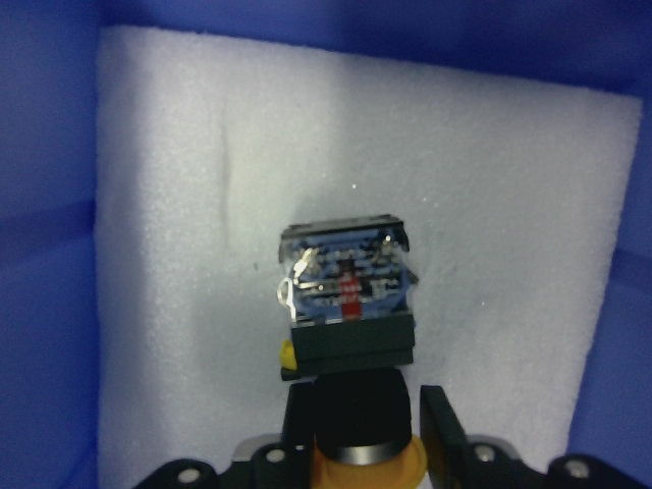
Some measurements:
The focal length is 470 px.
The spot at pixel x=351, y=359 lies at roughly 5.1 in from the camera.
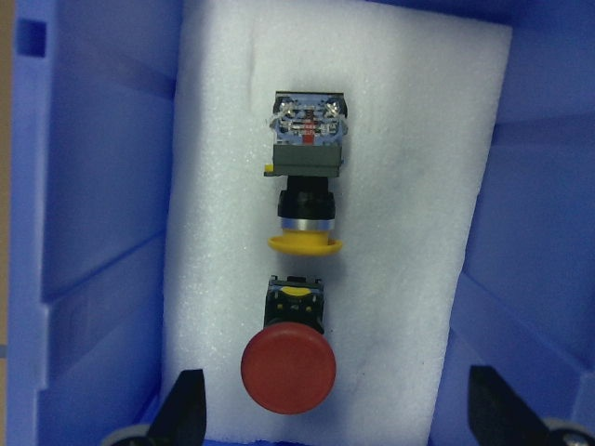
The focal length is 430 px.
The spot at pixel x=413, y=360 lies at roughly 9.9 in from the camera.
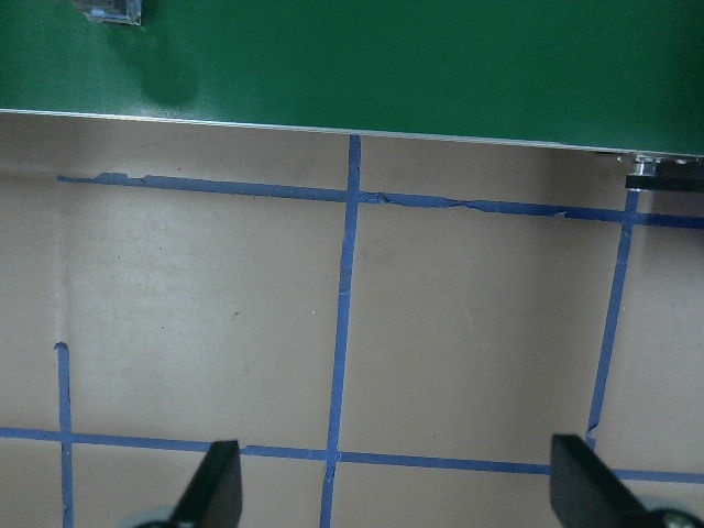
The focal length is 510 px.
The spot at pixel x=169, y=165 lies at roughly 16.9 in from the camera.
